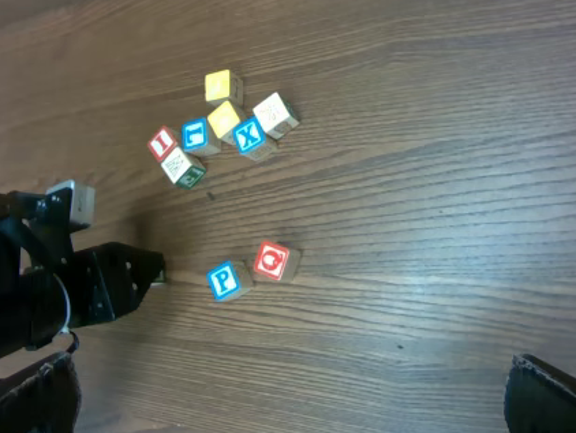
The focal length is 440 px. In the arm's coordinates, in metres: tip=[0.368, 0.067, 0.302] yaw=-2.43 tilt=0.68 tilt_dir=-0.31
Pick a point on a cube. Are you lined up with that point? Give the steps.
Cube: pixel (276, 262)
Going straight down, the gripper lands at: (431, 302)
Error right in the image: about -0.132 m
Error up in the image: about 0.033 m
Image right, in the arm's axes = (cos(yaw), sin(yaw)) = (cos(-2.43), sin(-2.43)) = (-0.757, -0.653)
Image up, in the arm's axes = (-sin(yaw), cos(yaw)) = (0.653, -0.757)
Move = error right * image right + error up * image up = -0.132 * (-0.757, -0.653) + 0.033 * (0.653, -0.757) = (0.121, 0.061) m
Goal = tip + move = (0.368, 0.067) + (0.121, 0.061) = (0.489, 0.128) m
Length of the move = sqrt(0.121^2 + 0.061^2) = 0.136 m
Lined up (within 0.02 m)? 0.136 >= 0.02, so no
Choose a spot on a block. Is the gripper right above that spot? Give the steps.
Block: pixel (273, 112)
Going straight down, the gripper lands at: (431, 302)
Error right in the image: about -0.138 m
Error up in the image: about 0.178 m
Image right, in the arm's axes = (cos(yaw), sin(yaw)) = (cos(-2.43), sin(-2.43)) = (-0.757, -0.653)
Image up, in the arm's axes = (-sin(yaw), cos(yaw)) = (0.653, -0.757)
Move = error right * image right + error up * image up = -0.138 * (-0.757, -0.653) + 0.178 * (0.653, -0.757) = (0.221, -0.045) m
Goal = tip + move = (0.368, 0.067) + (0.221, -0.045) = (0.589, 0.022) m
Length of the move = sqrt(0.221^2 + (-0.045)^2) = 0.226 m
Lined up (within 0.02 m)? 0.226 >= 0.02, so no
